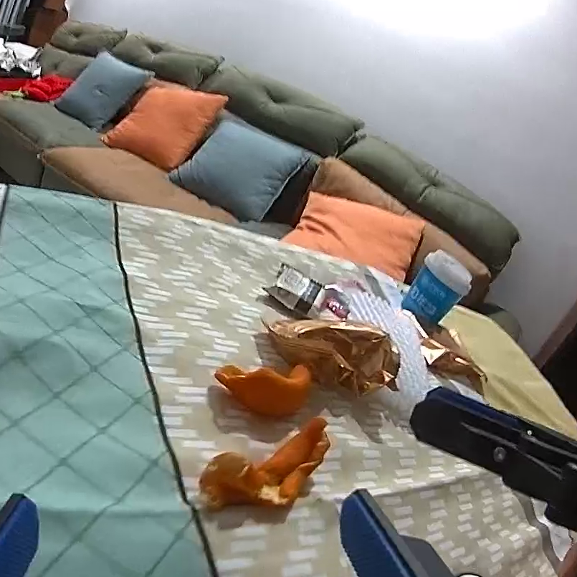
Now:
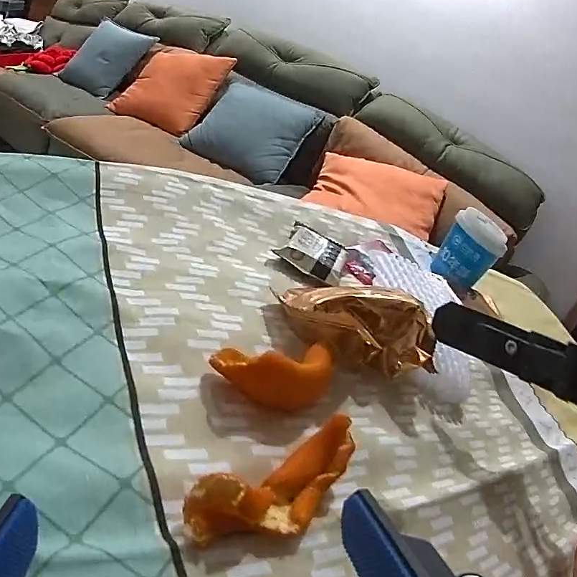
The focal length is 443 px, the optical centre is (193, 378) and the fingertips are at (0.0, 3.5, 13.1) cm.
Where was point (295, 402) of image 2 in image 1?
[282, 410]
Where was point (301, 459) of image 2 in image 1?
[287, 452]
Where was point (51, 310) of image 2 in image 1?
[87, 328]
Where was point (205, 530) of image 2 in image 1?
[218, 496]
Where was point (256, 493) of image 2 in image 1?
[255, 471]
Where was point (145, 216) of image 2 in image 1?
[156, 253]
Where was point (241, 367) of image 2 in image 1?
[241, 379]
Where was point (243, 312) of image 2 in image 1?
[239, 338]
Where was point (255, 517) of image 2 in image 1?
[255, 489]
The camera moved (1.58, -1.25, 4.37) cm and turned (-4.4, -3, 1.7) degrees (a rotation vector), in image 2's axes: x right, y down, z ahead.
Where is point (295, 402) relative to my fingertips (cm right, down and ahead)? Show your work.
Same point in image 1: (282, 410)
Lens distortion: small
With the camera's turn undone = (282, 410) rotated by (4.4, 3, -1.7) degrees = (307, 373)
Disparity in y = 373 - 402 = -29 px
Pixels from centre = 373 - 378 = -5 px
Depth = (focal length * move down - pixels from centre * move ahead) / disparity = (443 * (-1.25) - (-5) * 4.37) / (-29) = (-553.75 - (-21.85)) / (-29) = -531.9 / (-29) = 18.3 cm
Right of the camera = (x - centre x) * depth / focal length = (295 - 193) * 18.3 / 443 = 4.2 cm
Down from the camera = (y - centre y) * depth / focal length = (402 - 378) * 18.3 / 443 = 1.0 cm
Offset = (right, down, depth) - fingertips = (4.2, 1.0, 18.3) - (0.0, 3.5, 13.1) = (4.2, -2.5, 5.2) cm
Would the fingertips close on that exact spot? no
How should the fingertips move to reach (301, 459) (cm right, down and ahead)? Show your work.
Same point in image 1: (287, 452)
Lens distortion: small
With the camera's turn undone = (287, 452) rotated by (4.4, 3, -1.7) degrees = (312, 415)
Disparity in y = 415 - 459 = -44 px
Pixels from centre = 415 - 378 = 37 px
Depth = (focal length * move down - pixels from centre * move ahead) / disparity = (443 * (-1.25) - 37 * 4.37) / (-44) = (-553.75 - 161.69) / (-44) = -715.44 / (-44) = 16.3 cm
Right of the camera ≈ 4.1 cm
Down from the camera ≈ 3.1 cm
Offset = (right, down, depth) - fingertips = (4.1, 3.1, 16.3) - (0.0, 3.5, 13.1) = (4.1, -0.4, 3.2) cm
Would the fingertips close on that exact spot? no
